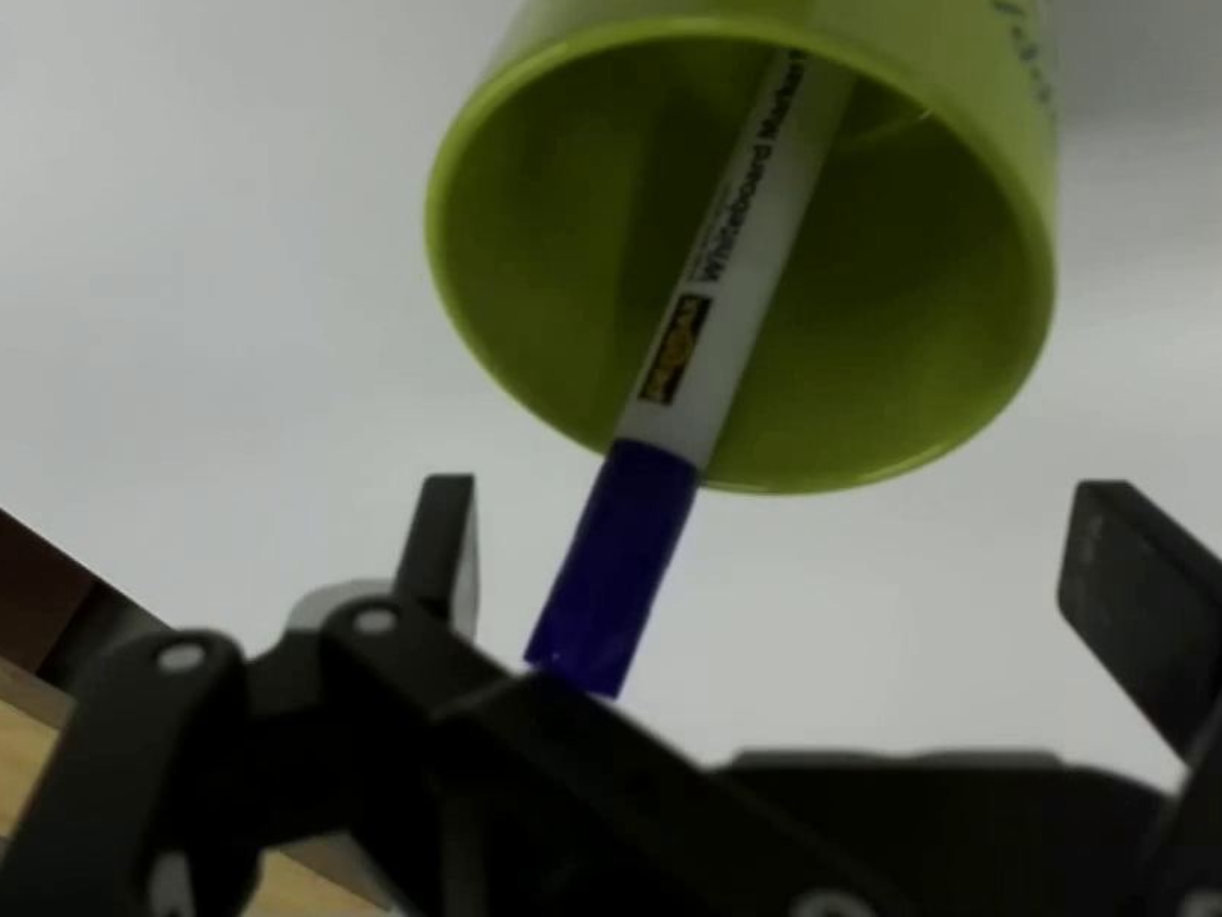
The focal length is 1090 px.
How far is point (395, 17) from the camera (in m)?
0.248
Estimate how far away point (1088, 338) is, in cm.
26.1
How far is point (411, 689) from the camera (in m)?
0.104
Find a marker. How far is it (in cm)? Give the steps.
Location: (588, 631)
Edge pixels: (649, 353), (736, 388)
Size in pixels = sqrt((736 - 649)^2 + (388 - 353)^2) = 94 px
True size: about 1.5 cm
Distance from the camera = focal length * true size / size in pixels = 1090 * 1.5 / 94 = 17.4 cm
